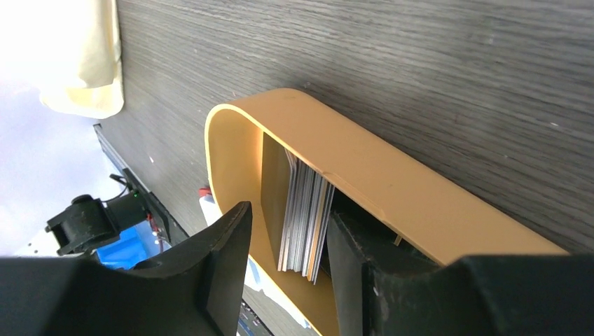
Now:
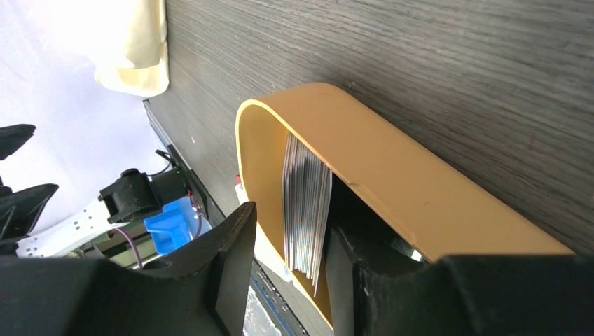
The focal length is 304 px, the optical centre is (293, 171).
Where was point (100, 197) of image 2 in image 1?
[48, 228]
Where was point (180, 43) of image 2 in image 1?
[135, 61]
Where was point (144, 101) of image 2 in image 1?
[95, 126]
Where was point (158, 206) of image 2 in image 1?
[115, 232]
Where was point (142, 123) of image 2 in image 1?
[93, 149]
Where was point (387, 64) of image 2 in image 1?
[336, 63]
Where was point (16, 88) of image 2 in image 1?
out of view
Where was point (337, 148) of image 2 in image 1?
[298, 134]
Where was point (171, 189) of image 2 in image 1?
[129, 213]
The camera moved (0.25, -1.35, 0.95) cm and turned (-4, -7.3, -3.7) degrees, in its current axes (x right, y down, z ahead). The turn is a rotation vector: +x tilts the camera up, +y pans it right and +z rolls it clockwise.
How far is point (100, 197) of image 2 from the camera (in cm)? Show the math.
Same point in image 1: (48, 228)
Lens distortion: small
Corrected for the turn = (48, 228) rotated by (4, 7.3, 3.7) degrees = (106, 189)
Parallax in y = 189 - 197 = -8 px, too small to triangulate
Estimated depth ≈ 55.0 cm
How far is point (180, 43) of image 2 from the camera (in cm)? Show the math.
Same point in image 1: (135, 61)
Lens distortion: small
Corrected for the turn = (135, 61) rotated by (4, 7.3, 3.7) degrees = (185, 35)
Parallax in y = 35 - 43 = -8 px, too small to triangulate
Estimated depth ≈ 33.3 cm
